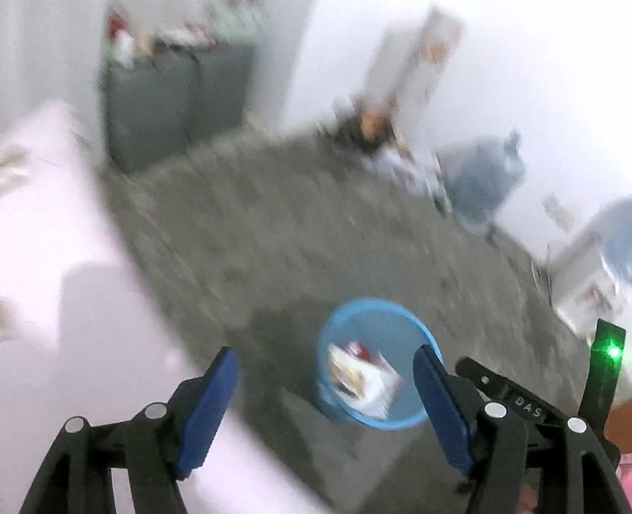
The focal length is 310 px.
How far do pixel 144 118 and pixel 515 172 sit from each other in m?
1.42

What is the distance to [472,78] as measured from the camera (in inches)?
41.79

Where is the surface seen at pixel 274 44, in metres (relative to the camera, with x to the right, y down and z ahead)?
(-0.175, -0.872, 1.018)

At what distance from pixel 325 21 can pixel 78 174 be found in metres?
1.11

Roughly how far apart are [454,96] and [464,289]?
88.5 cm

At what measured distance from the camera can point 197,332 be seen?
67.5 centimetres

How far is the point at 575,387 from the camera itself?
0.84 metres

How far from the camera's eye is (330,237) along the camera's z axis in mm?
982

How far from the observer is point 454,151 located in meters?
1.32

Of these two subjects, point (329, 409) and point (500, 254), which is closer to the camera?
point (329, 409)

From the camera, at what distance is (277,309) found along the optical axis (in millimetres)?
771

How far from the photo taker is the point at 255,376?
64.6 centimetres

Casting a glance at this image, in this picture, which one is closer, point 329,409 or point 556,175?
point 329,409

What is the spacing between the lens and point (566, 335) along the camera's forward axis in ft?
3.35

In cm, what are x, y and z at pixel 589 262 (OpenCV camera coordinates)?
(124.5, 0.0, 97.2)

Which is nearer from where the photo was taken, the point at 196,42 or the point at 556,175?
the point at 196,42

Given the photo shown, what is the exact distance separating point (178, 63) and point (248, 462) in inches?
40.51

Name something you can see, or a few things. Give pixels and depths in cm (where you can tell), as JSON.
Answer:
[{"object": "pale pink table", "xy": [28, 267]}, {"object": "blue bin", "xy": [377, 363], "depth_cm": 64.6}, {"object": "grey cabinet", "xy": [172, 103], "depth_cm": 84.7}, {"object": "grey floor", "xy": [276, 237], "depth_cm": 92.6}]
